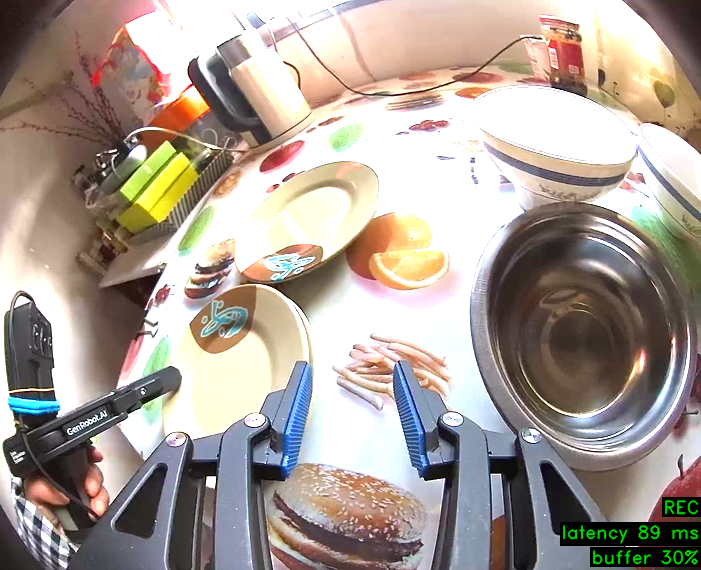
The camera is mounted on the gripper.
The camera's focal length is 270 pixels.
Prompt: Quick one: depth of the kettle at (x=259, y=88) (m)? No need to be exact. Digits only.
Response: 0.33

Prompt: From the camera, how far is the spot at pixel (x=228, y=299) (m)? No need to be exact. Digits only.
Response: 0.20

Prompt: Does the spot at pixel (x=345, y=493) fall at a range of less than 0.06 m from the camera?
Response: no

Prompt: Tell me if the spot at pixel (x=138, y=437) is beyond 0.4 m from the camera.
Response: no

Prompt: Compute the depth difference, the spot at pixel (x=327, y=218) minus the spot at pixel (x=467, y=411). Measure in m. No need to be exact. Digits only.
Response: 0.11

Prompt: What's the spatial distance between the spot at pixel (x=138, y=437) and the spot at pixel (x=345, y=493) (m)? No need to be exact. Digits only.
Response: 0.25

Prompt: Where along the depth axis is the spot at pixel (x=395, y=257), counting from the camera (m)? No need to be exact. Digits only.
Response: 0.18

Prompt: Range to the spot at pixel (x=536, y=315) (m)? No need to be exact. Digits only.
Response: 0.10

